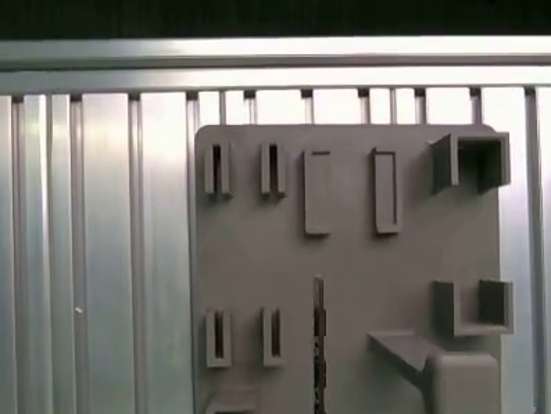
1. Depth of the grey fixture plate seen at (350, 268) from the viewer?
around 14.5in
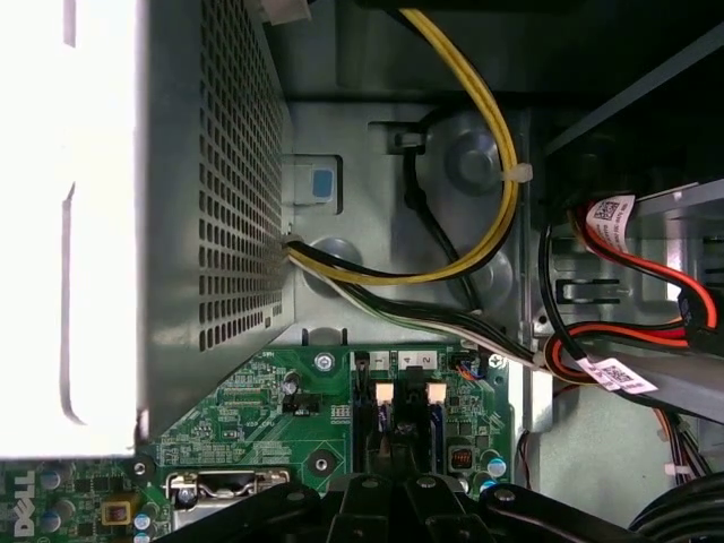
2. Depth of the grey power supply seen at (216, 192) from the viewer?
around 3.0in
